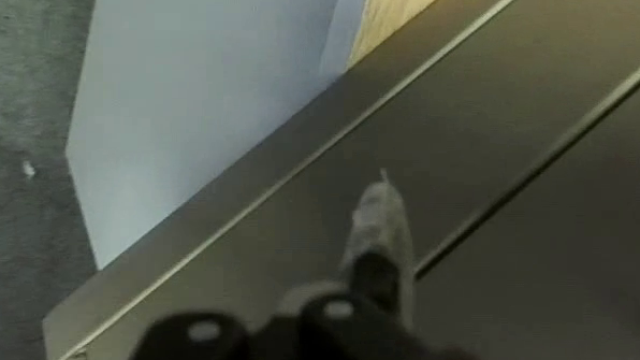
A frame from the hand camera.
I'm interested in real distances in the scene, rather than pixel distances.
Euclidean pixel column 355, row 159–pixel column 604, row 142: 0.09 meters
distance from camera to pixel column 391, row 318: 0.12 meters
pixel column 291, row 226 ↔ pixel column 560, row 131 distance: 0.10 meters
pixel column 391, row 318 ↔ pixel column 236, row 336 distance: 0.02 meters
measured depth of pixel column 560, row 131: 0.23 meters
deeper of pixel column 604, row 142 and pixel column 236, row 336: pixel column 604, row 142
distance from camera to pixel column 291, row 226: 0.27 meters
